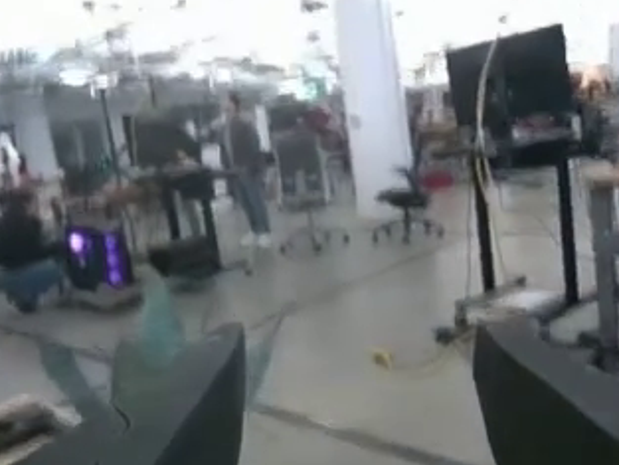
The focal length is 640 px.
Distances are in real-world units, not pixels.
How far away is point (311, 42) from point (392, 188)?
150.4cm

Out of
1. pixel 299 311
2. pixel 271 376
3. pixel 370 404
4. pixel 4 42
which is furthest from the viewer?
pixel 4 42

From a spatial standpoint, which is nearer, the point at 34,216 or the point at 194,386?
the point at 194,386

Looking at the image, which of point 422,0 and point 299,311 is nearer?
point 299,311

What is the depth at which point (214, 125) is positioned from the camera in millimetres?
5873

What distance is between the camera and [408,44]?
5.56 meters

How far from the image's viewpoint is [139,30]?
18.438ft

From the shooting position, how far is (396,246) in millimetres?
5690

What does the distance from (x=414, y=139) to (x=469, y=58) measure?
236.5cm

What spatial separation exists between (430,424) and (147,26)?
4436 mm

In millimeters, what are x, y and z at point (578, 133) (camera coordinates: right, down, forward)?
(1286, -473, 3091)

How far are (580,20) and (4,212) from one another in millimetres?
4572

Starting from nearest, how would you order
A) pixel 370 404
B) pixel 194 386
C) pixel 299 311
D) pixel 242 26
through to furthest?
pixel 194 386 < pixel 370 404 < pixel 299 311 < pixel 242 26

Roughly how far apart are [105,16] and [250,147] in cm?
168.2

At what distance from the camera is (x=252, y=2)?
5.75 m

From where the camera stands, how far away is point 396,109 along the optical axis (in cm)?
570.8

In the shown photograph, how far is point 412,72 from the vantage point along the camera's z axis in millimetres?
5598

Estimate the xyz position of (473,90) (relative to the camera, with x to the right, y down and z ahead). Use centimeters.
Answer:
(85.6, -74.4, 337.1)

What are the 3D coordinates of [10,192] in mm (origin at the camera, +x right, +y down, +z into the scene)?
(-2428, -322, 5165)

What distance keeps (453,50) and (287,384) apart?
6.373 feet

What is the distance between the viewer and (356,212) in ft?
19.80

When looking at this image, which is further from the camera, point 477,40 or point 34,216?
point 34,216

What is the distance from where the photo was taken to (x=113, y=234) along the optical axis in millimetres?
5242
